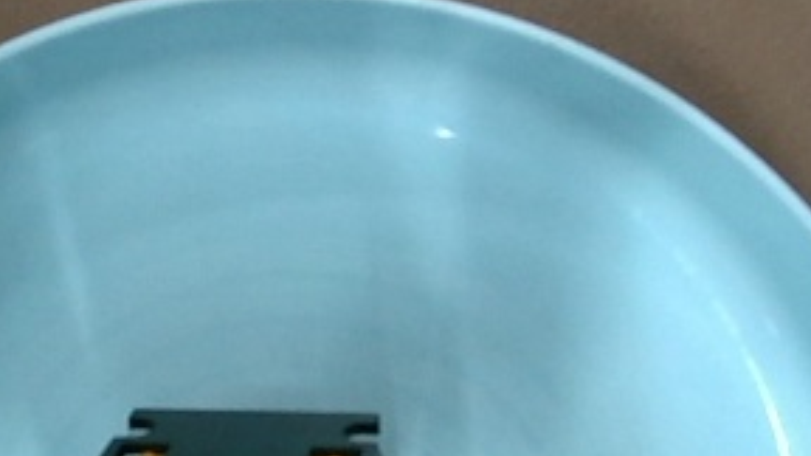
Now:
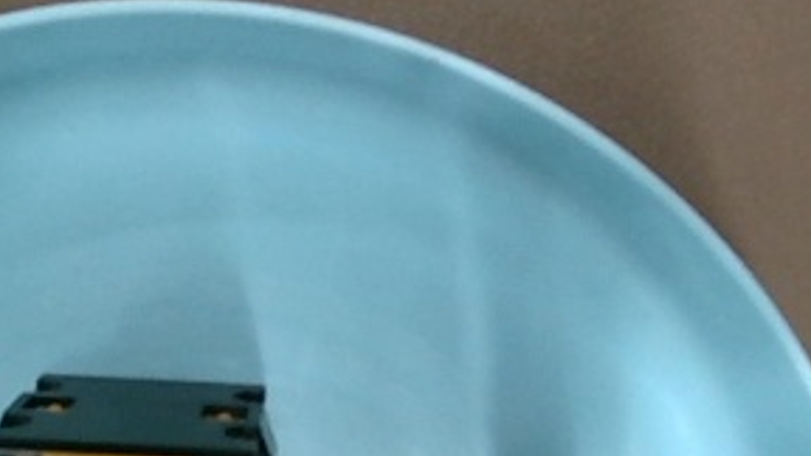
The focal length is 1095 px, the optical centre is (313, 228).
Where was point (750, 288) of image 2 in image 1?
out of view
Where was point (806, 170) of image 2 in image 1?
out of view
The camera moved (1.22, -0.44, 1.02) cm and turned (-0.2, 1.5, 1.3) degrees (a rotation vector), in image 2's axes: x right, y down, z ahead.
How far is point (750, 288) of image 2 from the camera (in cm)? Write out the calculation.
Same point in image 1: out of view, so can't triangulate
Depth ≈ 13.6 cm
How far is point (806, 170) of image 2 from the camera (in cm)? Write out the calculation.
Same point in image 1: out of view, so can't triangulate
Depth ≈ 15.1 cm
